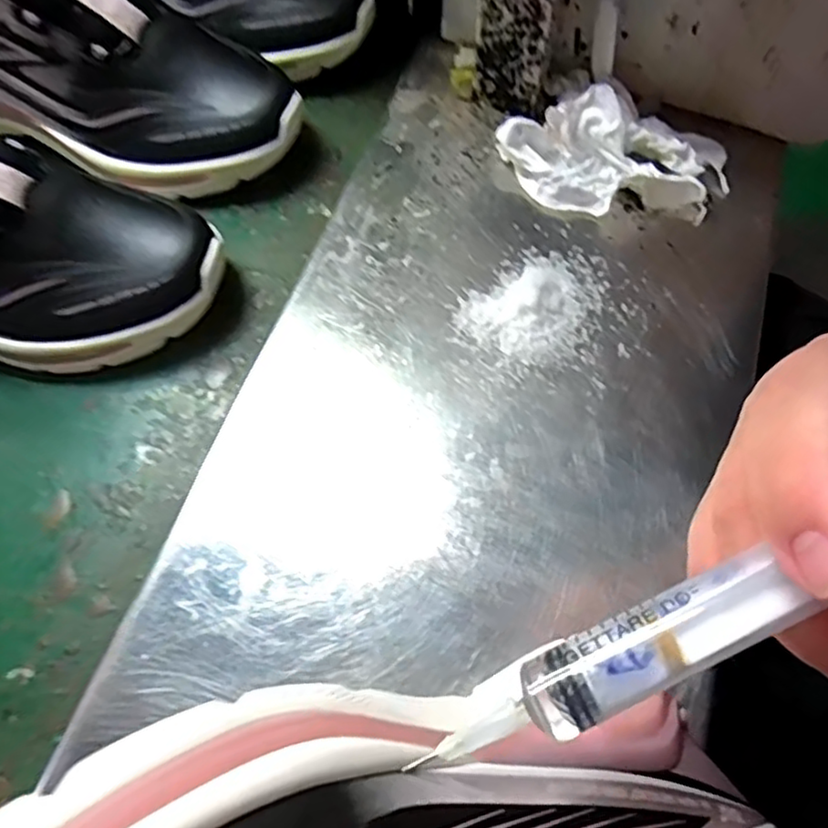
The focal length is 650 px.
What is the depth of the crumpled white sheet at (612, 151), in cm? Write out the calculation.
Endpoints: (495, 142), (727, 156)
Physical size ≈ 12.9 cm
Apparent size = √((727 − 495)² + (156 − 142)²) = 232 px
Depth = focal length × physical size ÷ apparent size = 650 × 12.9 ÷ 232 = 36.1 cm
